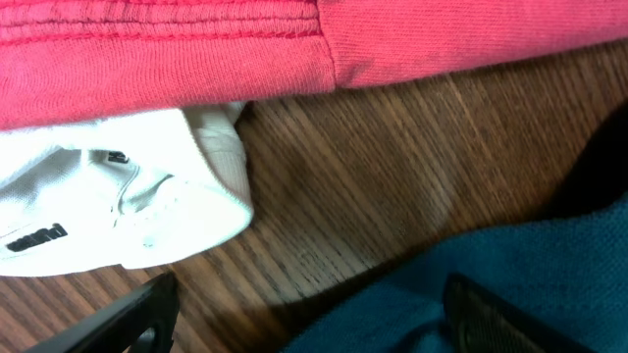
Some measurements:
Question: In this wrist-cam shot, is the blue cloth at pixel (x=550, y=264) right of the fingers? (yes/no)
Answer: Yes.

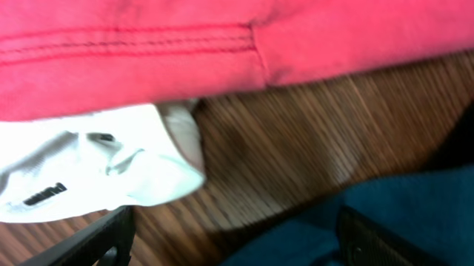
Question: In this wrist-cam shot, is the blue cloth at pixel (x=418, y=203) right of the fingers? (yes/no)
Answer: Yes.

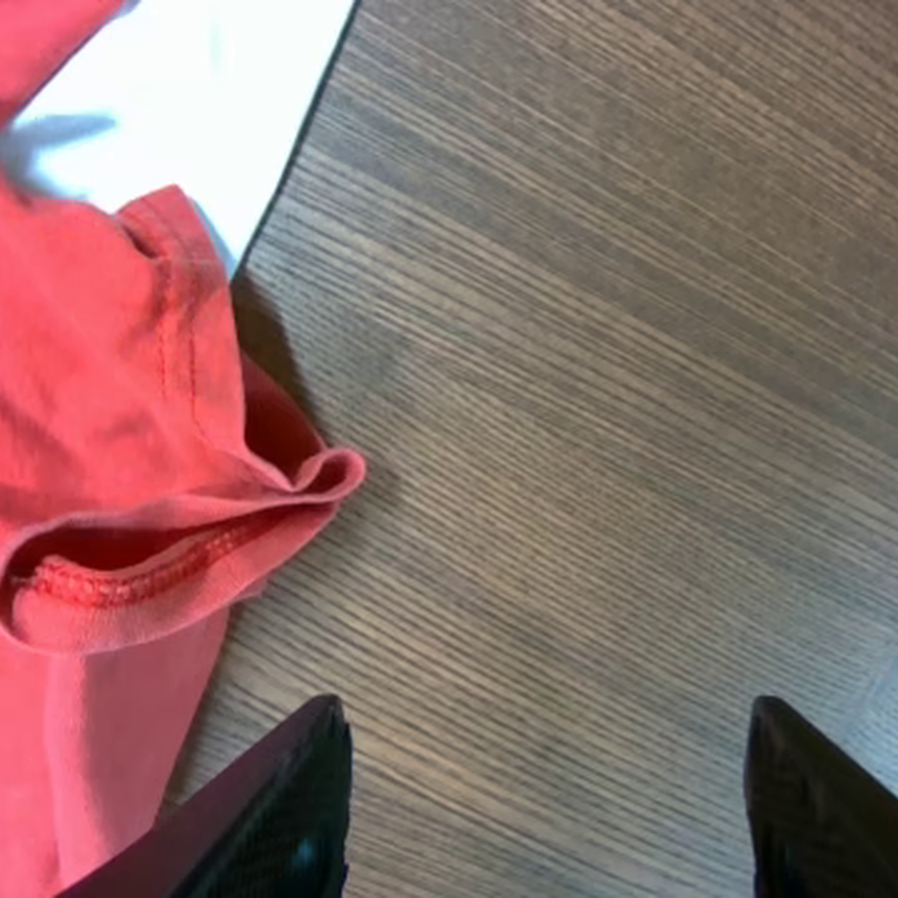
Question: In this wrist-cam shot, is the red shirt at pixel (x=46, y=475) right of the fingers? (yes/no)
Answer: No.

